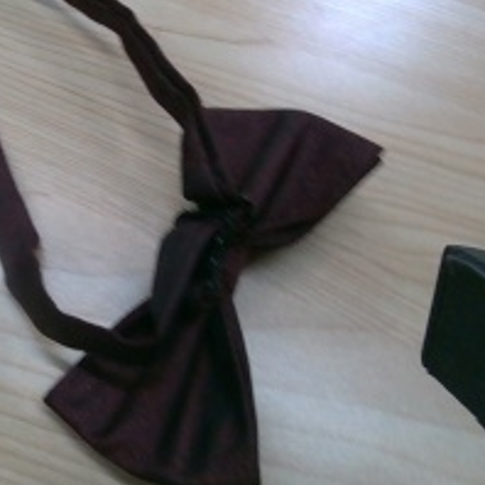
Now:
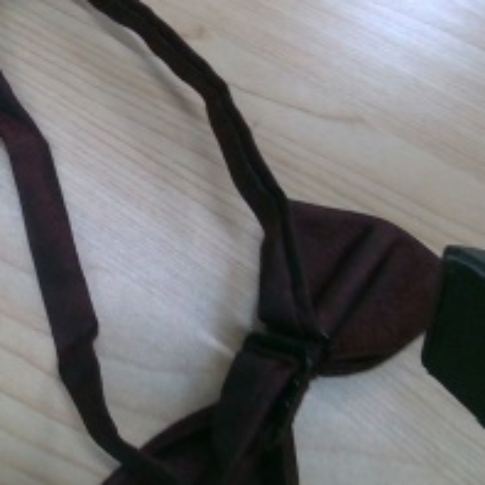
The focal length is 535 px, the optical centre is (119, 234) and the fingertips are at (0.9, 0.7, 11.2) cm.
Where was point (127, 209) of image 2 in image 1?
[58, 139]
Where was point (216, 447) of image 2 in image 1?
[153, 309]
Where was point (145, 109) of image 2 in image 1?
[68, 54]
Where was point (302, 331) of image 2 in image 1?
[222, 197]
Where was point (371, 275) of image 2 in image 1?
[289, 156]
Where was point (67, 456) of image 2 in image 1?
[21, 364]
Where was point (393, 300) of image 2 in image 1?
[312, 174]
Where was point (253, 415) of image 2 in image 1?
[182, 268]
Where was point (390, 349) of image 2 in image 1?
[316, 214]
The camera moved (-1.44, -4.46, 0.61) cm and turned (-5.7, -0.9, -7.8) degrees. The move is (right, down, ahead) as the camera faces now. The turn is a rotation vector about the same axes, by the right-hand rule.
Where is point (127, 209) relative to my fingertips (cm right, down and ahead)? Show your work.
Same point in image 1: (58, 139)
Lens distortion: small
With the camera's turn undone = (58, 139) rotated by (5.7, 0.9, 7.8) degrees = (83, 76)
Parallax in y = 76 − 209 = -133 px
Pixels from centre = 76 − 234 = -158 px
Depth = (focal length × move down − pixels from centre × move ahead) / parallax = (535 × (-4.46) − (-158) × 0.61) / (-133) = (-2386.1 − (-96.38)) / (-133) = -2289.72 / (-133) = 17.2 cm
Right of the camera = (x − centre x) × depth / focal length = (127 − 119) × 17.2 / 535 = 0.3 cm
Down from the camera = (y − centre y) × depth / focal length = (209 − 234) × 17.2 / 535 = -0.8 cm
Offset = (right, down, depth) − fingertips = (0.3, -0.8, 17.2) − (0.9, 0.7, 11.2) = (-0.6, -1.5, 6.0) cm
Between the fingers? no
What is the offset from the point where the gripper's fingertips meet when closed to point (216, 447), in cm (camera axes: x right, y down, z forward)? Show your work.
Same point in image 1: (153, 309)
Lens distortion: small
With the camera's turn undone = (153, 309) rotated by (5.7, 0.9, 7.8) degrees = (154, 260)
Parallax in y = 260 − 447 = -187 px
Pixels from centre = 260 − 234 = 26 px
Depth = (focal length × move down − pixels from centre × move ahead) / parallax = (535 × (-4.46) − 26 × 0.61) / (-187) = (-2386.1 − 15.86) / (-187) = -2401.96 / (-187) = 12.8 cm
Right of the camera = (x − centre x) × depth / focal length = (216 − 119) × 12.8 / 535 = 2.3 cm
Down from the camera = (y − centre y) × depth / focal length = (447 − 234) × 12.8 / 535 = 5.1 cm
Offset = (right, down, depth) − fingertips = (2.3, 5.1, 12.8) − (0.9, 0.7, 11.2) = (1.4, 4.4, 1.6) cm
Between the fingers? no
